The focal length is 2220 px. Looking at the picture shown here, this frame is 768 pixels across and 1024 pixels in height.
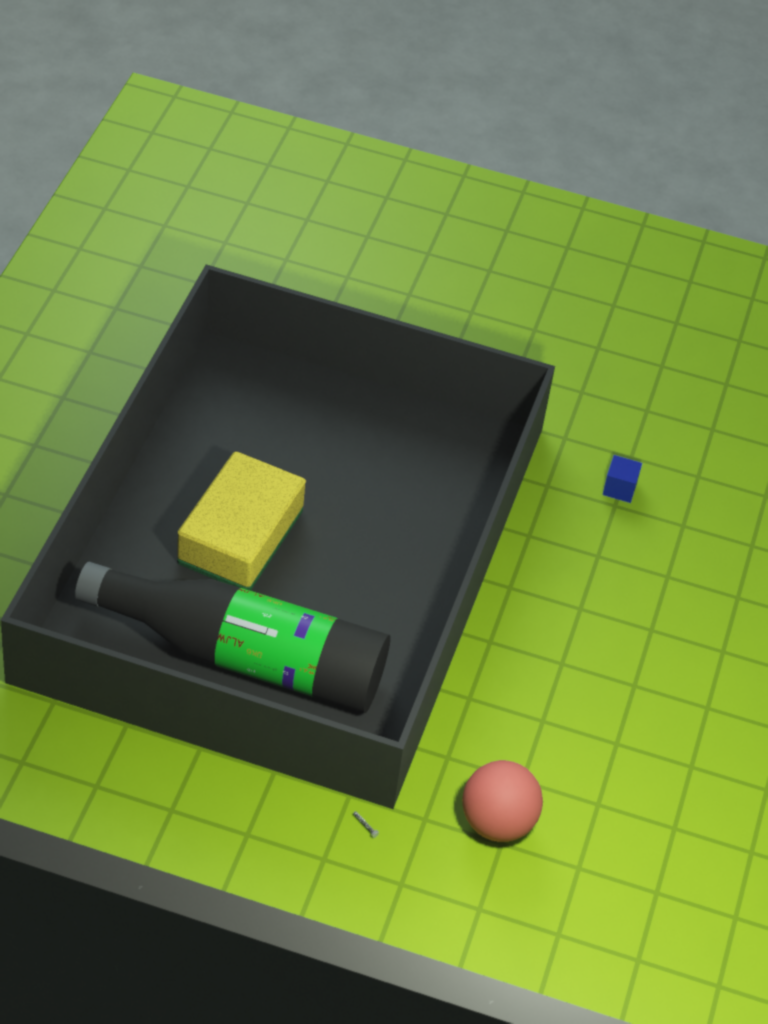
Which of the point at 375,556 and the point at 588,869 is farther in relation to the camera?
the point at 375,556

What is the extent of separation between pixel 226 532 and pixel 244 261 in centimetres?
34.8

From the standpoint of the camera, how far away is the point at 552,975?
1.507 meters

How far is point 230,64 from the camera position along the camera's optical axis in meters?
3.522

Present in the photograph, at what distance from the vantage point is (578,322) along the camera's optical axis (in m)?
1.928

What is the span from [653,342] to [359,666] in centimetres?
48.6

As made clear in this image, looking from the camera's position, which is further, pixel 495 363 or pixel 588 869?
pixel 495 363

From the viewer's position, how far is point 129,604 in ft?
5.355

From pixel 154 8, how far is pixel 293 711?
2.290 m

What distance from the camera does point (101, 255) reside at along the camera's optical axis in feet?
6.339

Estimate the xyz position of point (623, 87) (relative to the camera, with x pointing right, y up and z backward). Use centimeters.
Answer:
(38.4, 68.1, -356.9)

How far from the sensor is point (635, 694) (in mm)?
1669

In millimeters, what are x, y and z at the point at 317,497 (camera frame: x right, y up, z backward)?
(-53, 12, -1766)

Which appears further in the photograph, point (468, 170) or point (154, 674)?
point (468, 170)

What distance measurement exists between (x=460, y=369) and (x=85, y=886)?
2.632ft

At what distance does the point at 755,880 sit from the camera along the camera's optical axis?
61.82 inches

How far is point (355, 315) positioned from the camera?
180.8cm

